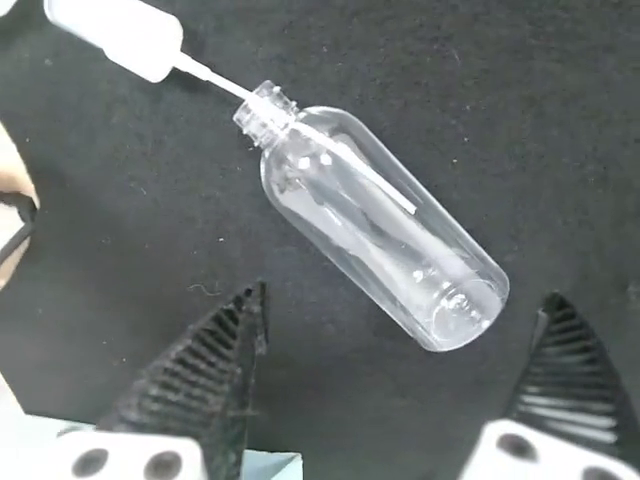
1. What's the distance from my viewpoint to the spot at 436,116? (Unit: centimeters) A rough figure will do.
16 cm
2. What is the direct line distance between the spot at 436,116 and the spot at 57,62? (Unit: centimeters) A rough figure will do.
14 cm
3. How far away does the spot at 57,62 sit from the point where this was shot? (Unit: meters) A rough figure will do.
0.17 m
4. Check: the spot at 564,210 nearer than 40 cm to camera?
Yep
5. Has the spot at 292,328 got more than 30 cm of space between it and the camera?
Nope
